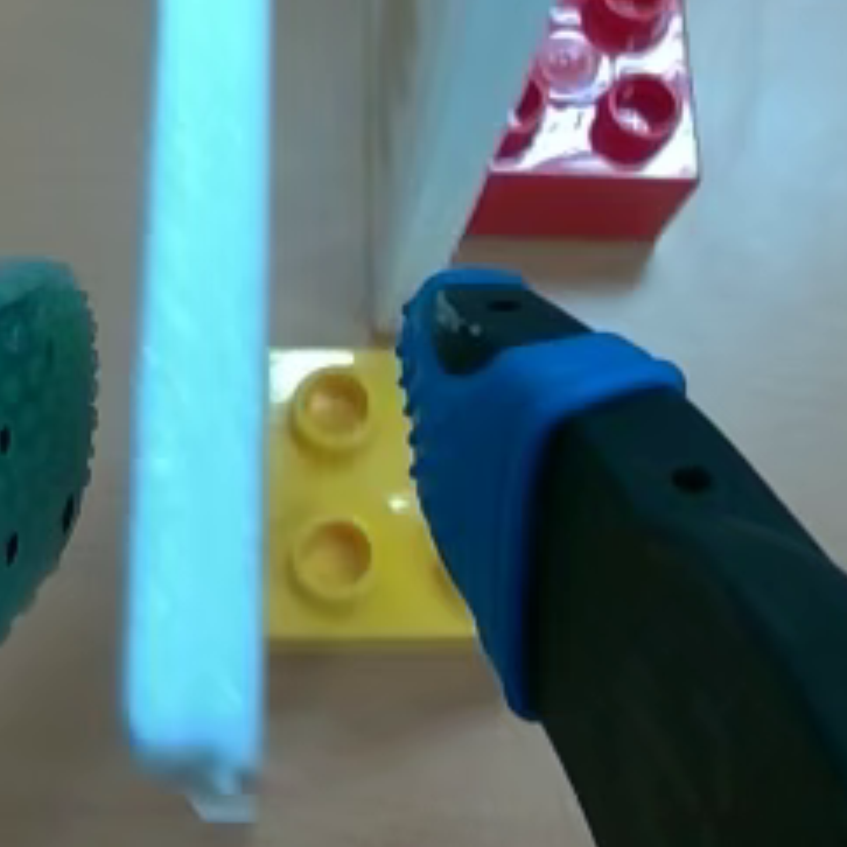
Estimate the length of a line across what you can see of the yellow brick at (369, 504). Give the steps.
True span ≈ 3.4 cm
Opposite edges: (369, 348), (369, 642)
Apparent span = 642 - 348 = 294 px
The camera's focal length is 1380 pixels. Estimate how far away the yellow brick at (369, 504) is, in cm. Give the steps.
Depth = focal length × true span / apparent span = 1380 × 3.4 / 294 = 16.0 cm
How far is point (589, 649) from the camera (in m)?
0.09
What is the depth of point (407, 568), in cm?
15.9
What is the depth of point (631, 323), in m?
0.18
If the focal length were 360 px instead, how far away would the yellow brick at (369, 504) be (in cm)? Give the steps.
Depth = focal length × true span / apparent span = 360 × 3.4 / 294 = 4.2 cm
